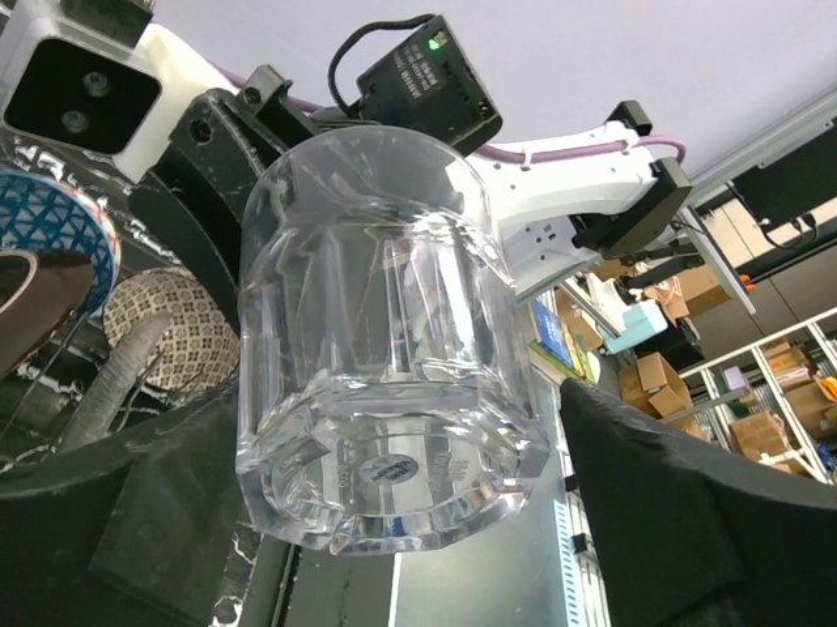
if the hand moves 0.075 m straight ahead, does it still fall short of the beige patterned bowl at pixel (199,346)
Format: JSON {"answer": true}
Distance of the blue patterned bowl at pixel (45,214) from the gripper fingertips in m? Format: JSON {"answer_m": 0.376}
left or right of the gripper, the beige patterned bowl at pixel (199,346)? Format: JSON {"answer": "left"}
